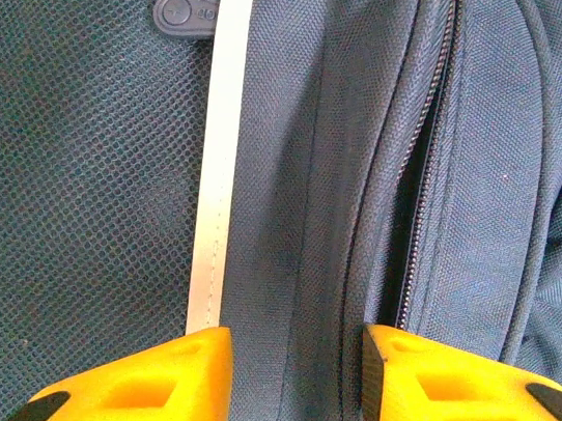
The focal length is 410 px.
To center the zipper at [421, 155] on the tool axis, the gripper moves 3.2 centimetres to the right and 3.6 centimetres up.
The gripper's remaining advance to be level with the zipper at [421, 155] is 2.9 centimetres.
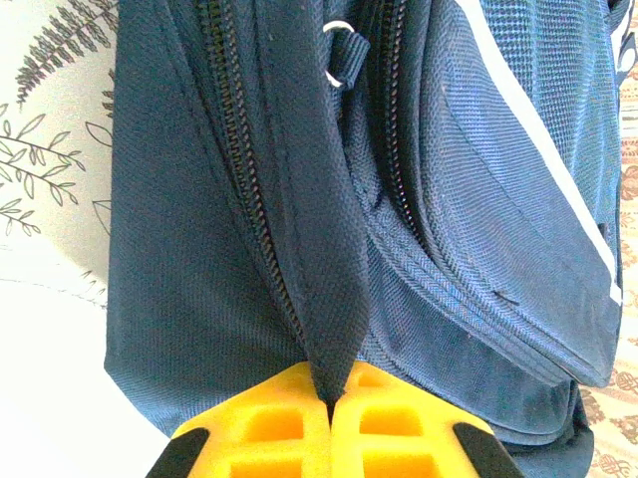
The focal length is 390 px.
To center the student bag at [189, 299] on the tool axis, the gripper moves 4.1 centimetres to the left and 0.7 centimetres up.
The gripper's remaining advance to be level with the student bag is 2.5 centimetres.
